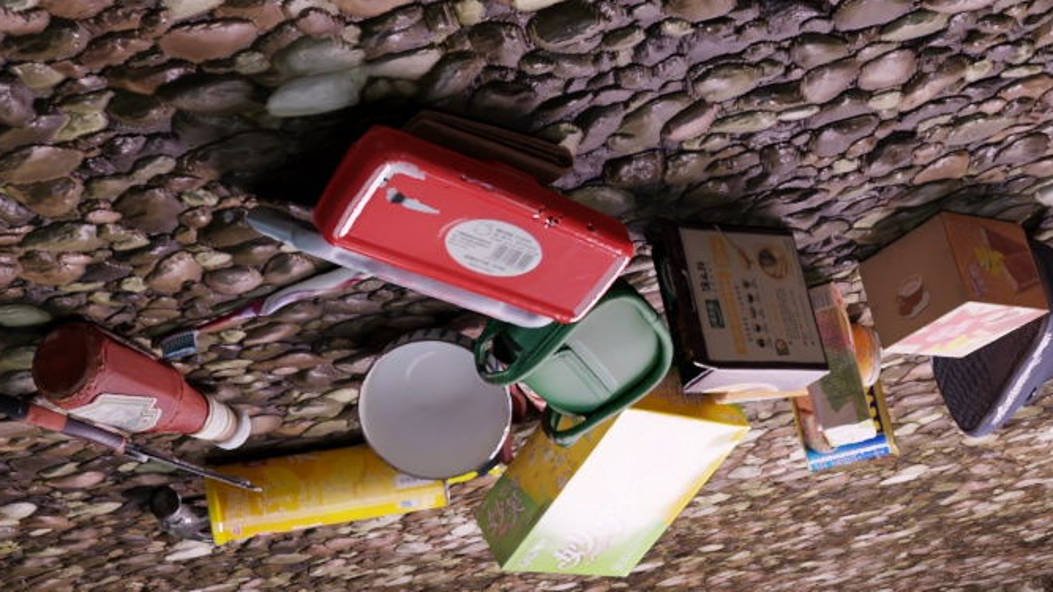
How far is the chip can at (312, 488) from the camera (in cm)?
130.6
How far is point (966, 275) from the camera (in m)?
1.082
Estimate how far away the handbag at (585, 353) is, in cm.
102.5
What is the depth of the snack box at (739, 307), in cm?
101.7
